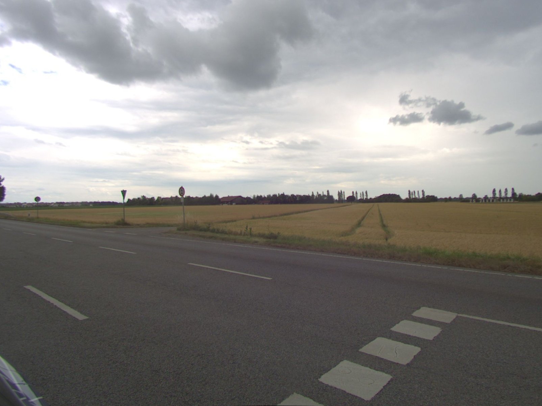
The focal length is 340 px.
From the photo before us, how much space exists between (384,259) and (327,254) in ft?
6.21

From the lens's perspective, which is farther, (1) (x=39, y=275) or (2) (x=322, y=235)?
(2) (x=322, y=235)

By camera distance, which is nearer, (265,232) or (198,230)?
(265,232)

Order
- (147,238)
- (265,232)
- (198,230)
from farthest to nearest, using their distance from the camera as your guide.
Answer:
1. (198,230)
2. (265,232)
3. (147,238)

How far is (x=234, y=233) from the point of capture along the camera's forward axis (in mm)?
20507

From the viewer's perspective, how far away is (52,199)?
4177cm

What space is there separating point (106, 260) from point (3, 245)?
760cm

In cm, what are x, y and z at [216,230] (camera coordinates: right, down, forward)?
(-336, 169, 2102)

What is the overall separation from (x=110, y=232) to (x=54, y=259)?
13.1m

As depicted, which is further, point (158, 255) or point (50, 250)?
point (50, 250)

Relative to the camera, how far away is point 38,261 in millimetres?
9402

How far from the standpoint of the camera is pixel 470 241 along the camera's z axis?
14.5 m

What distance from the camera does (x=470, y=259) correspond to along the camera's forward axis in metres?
8.69

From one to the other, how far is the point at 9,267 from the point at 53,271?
4.95ft

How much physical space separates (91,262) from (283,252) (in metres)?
5.58

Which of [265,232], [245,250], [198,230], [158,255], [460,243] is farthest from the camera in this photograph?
[198,230]

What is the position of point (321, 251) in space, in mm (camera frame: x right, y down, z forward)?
(1755, 1635, 11651)

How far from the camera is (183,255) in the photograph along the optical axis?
10.5 m

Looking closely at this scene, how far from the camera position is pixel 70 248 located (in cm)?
1269

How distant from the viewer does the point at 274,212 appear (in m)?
71.3

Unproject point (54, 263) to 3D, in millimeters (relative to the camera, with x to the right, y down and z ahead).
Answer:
(-5734, 1556, 9054)

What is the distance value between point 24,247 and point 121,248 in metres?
3.95

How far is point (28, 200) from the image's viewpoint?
4033 cm
